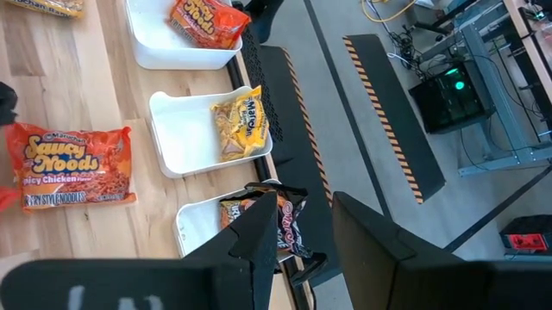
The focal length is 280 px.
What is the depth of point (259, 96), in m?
0.509
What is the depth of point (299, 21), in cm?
206.7
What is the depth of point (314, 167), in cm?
169.4
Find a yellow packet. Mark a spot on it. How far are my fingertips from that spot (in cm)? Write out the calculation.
Where the fingertips would meet: pixel (307, 203), depth ≈ 10.9 cm
Yellow packet: pixel (240, 117), depth ≈ 50.3 cm
Ahead = object depth − fingertip depth = 50.3 − 10.9 = 39.4 cm
Right of the fingertips ≈ -8.3 cm
Down from the fingertips ≈ -8.8 cm
Distance = √(ahead² + right² + down²) = √(39.4² + (-8.3)² + (-8.8)²) = 41.2 cm
